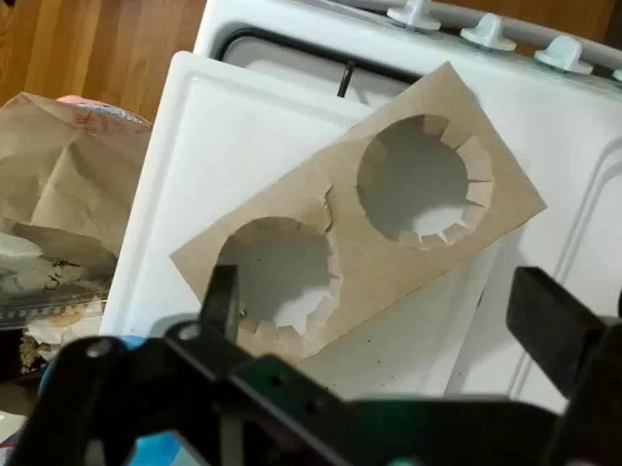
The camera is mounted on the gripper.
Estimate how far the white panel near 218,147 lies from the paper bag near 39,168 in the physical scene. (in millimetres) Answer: ~318 mm
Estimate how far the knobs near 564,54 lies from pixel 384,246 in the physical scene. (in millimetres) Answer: ~274 mm
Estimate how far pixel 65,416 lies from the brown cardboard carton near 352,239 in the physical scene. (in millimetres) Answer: ~249 mm
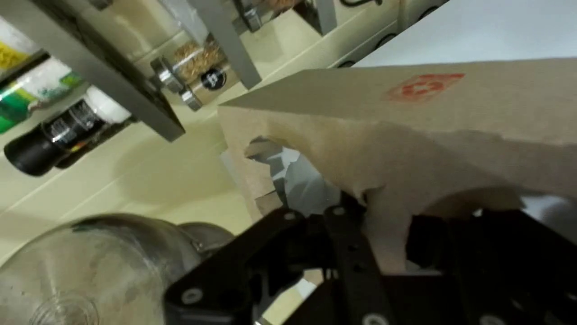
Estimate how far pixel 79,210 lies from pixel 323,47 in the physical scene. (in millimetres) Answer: ~528 mm
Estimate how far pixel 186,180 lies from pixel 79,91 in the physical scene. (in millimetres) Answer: ~284 mm
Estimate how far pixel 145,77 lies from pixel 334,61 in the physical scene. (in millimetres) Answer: ~368 mm
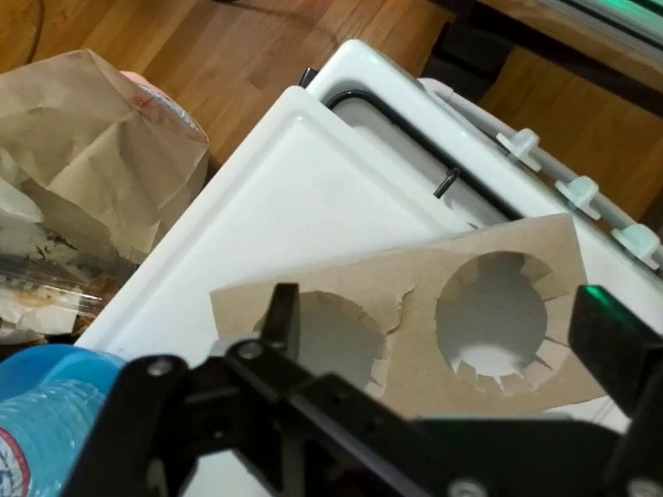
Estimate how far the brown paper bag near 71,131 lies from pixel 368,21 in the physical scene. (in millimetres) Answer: ~1129 mm
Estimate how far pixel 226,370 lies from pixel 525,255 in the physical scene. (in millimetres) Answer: ~227 mm
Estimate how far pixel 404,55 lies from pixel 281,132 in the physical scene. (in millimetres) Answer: ~1205 mm
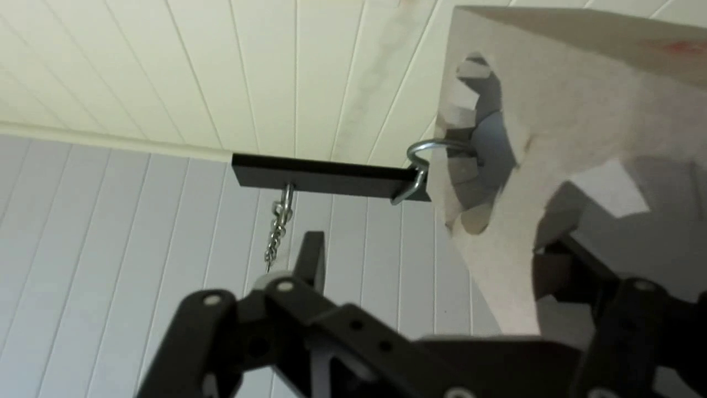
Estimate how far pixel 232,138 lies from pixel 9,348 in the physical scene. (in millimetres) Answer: ~569 mm
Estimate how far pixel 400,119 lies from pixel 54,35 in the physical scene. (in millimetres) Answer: ~548 mm
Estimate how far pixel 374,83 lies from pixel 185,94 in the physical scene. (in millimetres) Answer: ~337 mm
